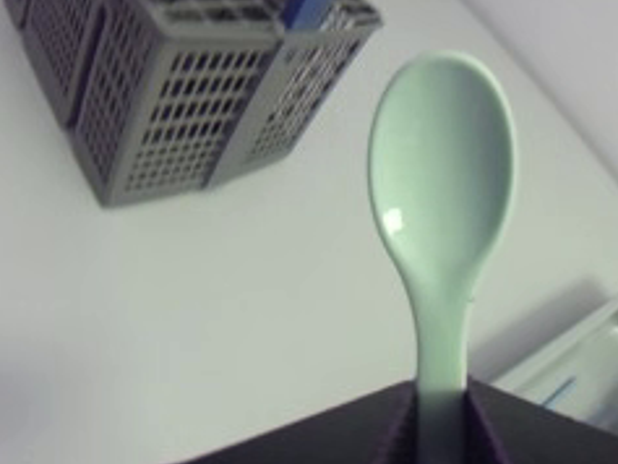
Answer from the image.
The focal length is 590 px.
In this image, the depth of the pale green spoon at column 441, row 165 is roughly 0.098 metres.
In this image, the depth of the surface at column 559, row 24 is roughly 0.706 metres.
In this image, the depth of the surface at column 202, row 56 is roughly 0.258 metres.
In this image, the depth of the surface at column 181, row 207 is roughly 0.336 metres.
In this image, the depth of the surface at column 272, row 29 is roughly 0.262 metres.
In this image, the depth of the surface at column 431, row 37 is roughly 0.657 metres.
